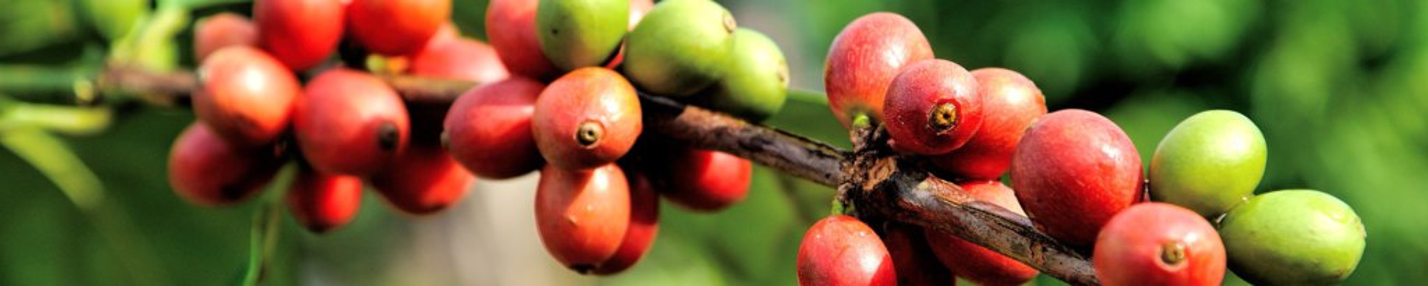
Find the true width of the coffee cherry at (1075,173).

14 millimetres

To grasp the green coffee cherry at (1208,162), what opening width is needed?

11 millimetres

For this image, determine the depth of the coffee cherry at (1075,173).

236 millimetres

